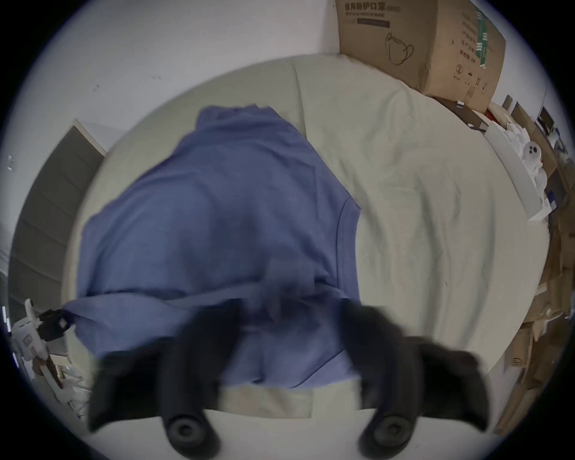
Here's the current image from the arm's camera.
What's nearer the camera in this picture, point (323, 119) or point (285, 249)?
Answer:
point (285, 249)
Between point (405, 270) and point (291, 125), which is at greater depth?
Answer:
point (291, 125)
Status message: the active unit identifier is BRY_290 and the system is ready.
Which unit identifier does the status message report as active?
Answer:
BRY_290
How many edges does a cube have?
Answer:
A cube has twelve edges.
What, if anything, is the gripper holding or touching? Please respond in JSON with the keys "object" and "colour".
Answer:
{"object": "cloth", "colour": "blue"}
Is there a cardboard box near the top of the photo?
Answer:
Yes, there is a cardboard box near the top of the photo.
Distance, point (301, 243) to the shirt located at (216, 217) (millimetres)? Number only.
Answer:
115
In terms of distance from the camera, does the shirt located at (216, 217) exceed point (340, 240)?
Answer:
Yes.
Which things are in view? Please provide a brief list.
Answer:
Blue fabric, pale sheet-covered surface, cardboard boxes, gripper jaws
